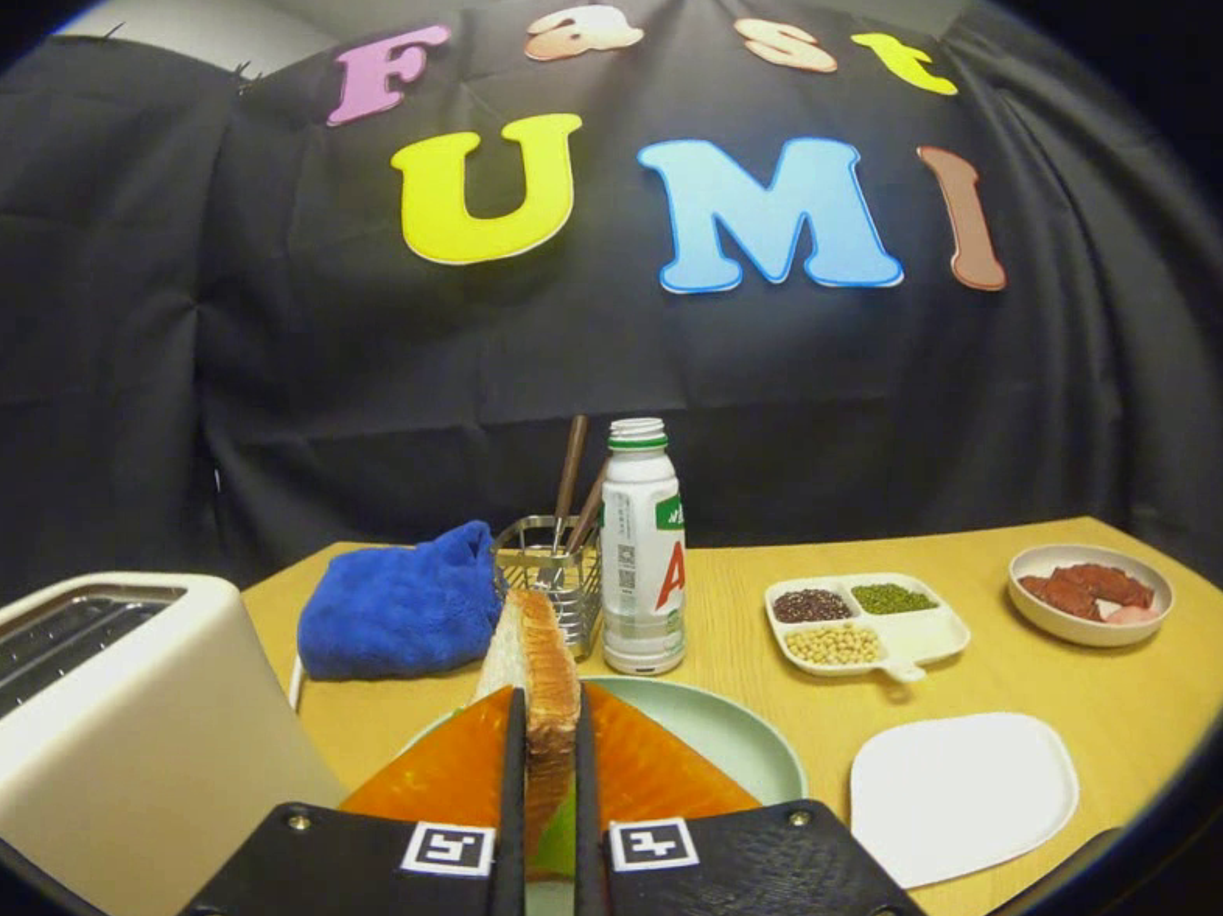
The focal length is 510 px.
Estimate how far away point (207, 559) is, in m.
0.85
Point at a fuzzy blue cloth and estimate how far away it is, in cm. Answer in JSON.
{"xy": [403, 607], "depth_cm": 37.4}
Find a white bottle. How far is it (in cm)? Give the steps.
Location: (638, 495)
Edge pixels: (601, 546), (683, 546)
Apparent size = 683 - 601 = 82 px
Physical size ≈ 5.6 cm
Distance from the camera = focal length × physical size / apparent size = 510 × 5.6 / 82 = 34.8 cm
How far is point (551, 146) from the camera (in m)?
0.64
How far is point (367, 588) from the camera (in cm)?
39.3
